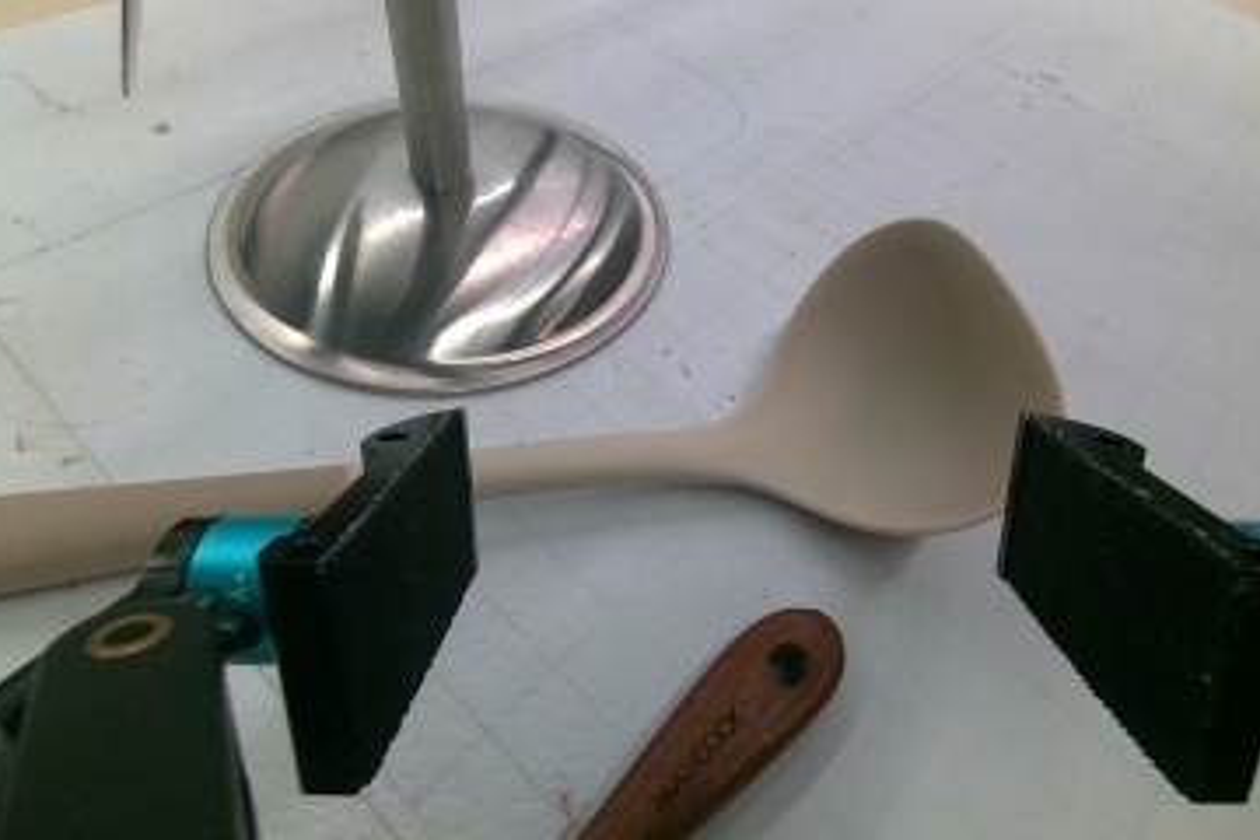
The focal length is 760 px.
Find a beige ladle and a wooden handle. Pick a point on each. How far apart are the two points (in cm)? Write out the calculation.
Beige ladle: pixel (869, 439), depth ≈ 20.9 cm
Wooden handle: pixel (764, 687), depth ≈ 16.5 cm
Offset in the image plane ≈ 6.3 cm
Depth offset = 20.9 − 16.5 = 4.4 cm
Distance = √(offset in the image plane² + depth offset²) = √(6.3² + 4.4²) = 7.7 cm
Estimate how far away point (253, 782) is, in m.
0.15
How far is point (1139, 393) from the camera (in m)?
0.25
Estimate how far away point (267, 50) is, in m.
0.31
